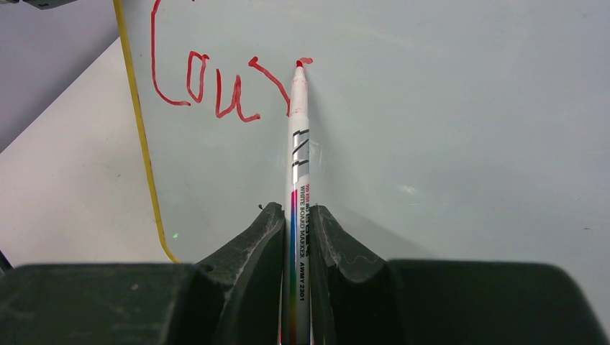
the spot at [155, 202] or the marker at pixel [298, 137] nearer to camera marker at pixel [298, 137]
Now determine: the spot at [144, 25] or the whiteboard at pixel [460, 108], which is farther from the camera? spot at [144, 25]
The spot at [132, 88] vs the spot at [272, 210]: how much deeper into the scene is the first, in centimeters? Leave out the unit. 8.6
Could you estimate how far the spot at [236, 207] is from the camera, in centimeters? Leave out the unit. 21.9
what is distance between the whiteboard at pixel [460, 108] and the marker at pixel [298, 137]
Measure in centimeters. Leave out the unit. 7.1
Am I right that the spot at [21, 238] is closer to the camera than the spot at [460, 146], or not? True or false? False.
